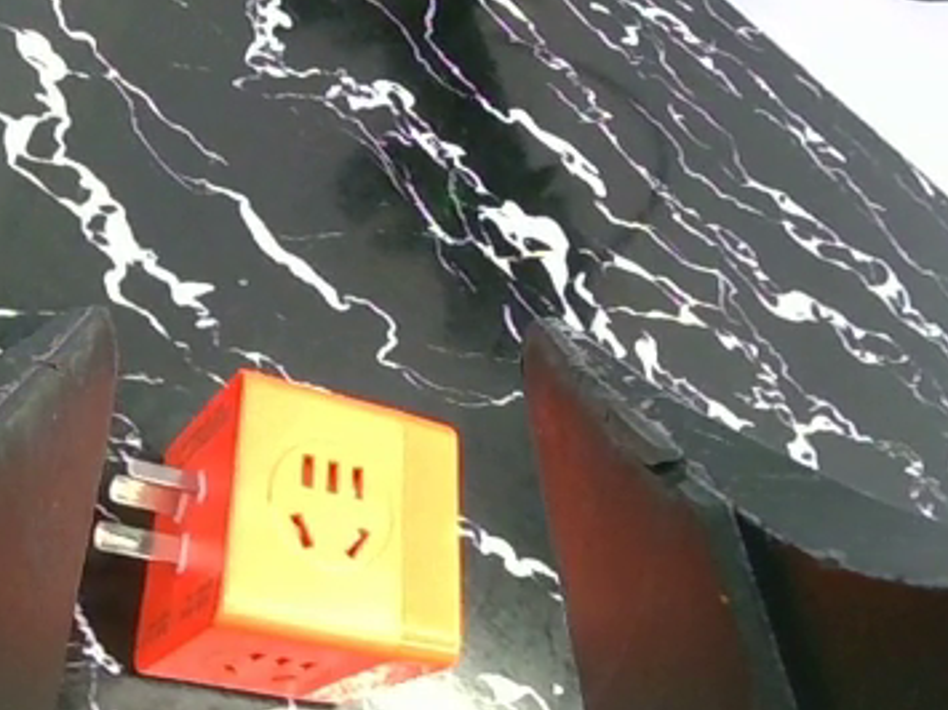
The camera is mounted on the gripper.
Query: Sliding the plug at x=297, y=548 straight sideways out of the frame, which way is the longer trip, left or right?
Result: right
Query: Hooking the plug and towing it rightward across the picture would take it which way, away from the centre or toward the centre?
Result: toward the centre
